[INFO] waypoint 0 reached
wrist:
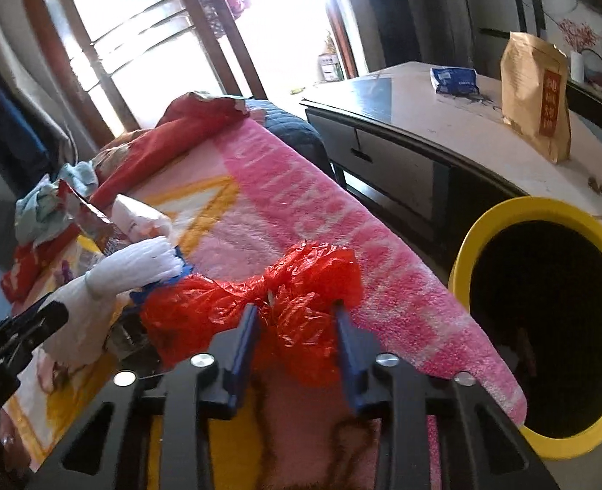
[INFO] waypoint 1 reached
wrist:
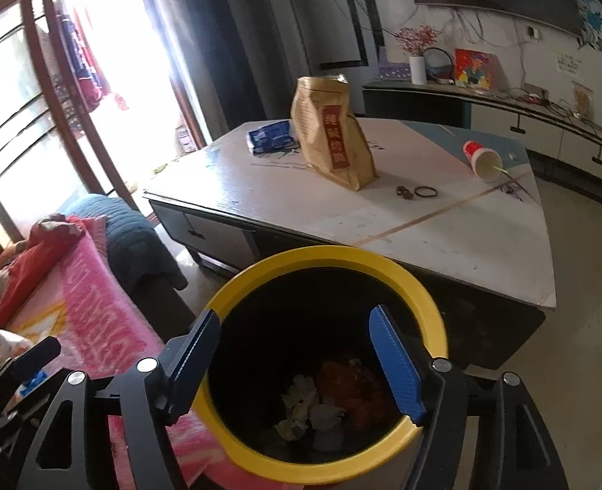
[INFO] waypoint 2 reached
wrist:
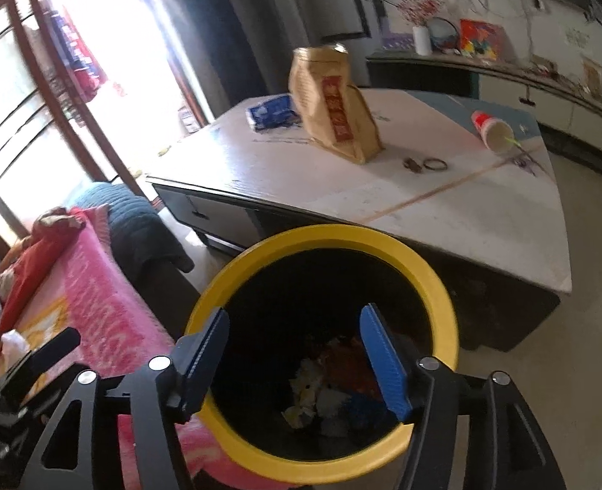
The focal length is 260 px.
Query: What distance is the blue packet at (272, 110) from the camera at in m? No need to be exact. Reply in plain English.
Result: Approximately 0.81 meters.
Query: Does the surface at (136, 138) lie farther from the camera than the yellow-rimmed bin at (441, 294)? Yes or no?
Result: Yes
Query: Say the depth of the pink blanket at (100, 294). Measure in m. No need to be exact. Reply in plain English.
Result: I'd estimate 0.28 meters.
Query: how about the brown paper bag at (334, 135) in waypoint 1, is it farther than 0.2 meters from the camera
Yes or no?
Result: Yes
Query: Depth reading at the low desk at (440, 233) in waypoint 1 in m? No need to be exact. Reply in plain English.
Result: Around 0.42 meters.
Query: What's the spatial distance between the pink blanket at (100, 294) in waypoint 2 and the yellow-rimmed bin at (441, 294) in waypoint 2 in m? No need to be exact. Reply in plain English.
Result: Straight line: 0.41 meters.
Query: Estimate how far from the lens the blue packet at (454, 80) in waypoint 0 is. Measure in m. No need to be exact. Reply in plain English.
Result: Depth: 0.61 meters.
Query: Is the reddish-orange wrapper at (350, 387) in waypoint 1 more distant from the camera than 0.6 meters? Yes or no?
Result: No
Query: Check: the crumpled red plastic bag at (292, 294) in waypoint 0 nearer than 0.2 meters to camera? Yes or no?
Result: Yes
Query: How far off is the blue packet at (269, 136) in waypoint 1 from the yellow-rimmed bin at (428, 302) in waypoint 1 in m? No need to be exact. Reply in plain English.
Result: About 0.80 meters, straight-line.
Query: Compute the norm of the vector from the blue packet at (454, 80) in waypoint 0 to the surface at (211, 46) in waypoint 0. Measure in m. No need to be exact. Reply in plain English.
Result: Just about 1.28 meters.
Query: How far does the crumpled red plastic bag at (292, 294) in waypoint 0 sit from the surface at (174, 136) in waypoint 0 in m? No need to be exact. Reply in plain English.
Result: Around 0.45 meters.
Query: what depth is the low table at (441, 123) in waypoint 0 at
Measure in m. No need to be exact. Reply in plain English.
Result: It's 0.53 meters away.
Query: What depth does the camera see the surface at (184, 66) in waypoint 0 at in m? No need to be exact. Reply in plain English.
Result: Looks like 1.20 meters.
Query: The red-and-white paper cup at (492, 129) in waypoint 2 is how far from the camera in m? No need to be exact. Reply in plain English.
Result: Roughly 0.42 meters.
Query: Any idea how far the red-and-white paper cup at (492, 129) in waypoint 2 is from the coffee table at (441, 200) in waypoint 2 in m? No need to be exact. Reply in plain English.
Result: Around 0.25 meters.
